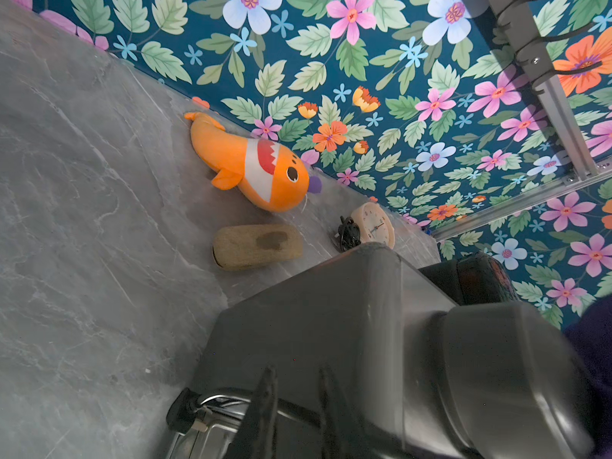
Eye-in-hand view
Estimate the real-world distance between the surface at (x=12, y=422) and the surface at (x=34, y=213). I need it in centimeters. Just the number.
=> 18.5
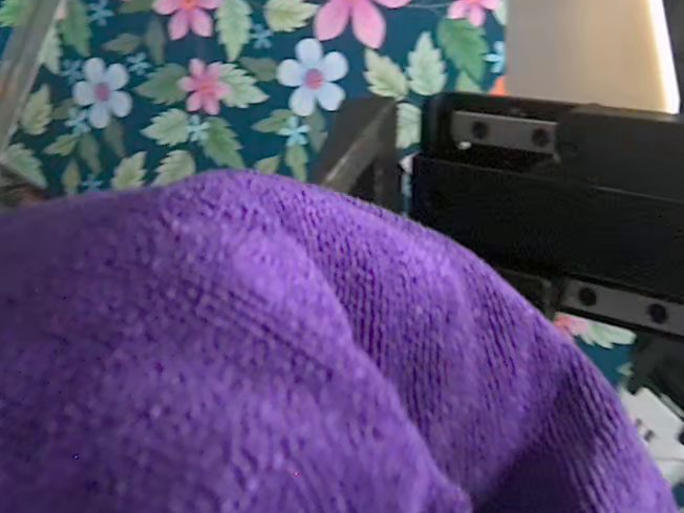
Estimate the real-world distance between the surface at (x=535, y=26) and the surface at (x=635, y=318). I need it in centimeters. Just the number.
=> 8.2
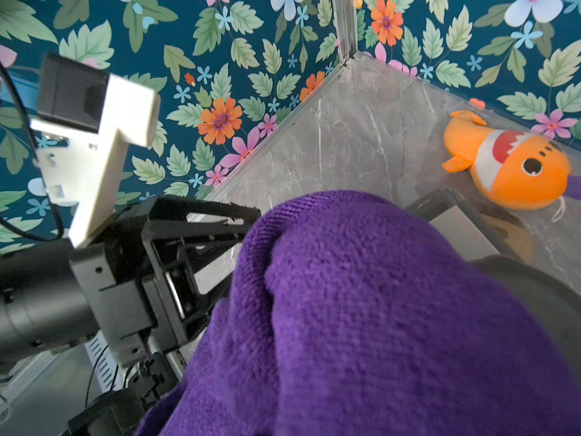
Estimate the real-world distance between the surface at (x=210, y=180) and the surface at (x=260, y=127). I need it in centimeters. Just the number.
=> 17.6
